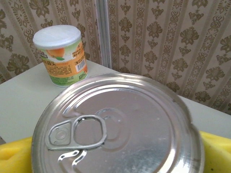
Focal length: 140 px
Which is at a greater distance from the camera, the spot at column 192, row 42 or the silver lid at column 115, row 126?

spot at column 192, row 42

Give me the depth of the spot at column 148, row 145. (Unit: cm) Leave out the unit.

6.6

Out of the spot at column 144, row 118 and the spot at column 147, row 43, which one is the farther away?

spot at column 147, row 43

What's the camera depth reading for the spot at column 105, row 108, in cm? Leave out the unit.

8.4

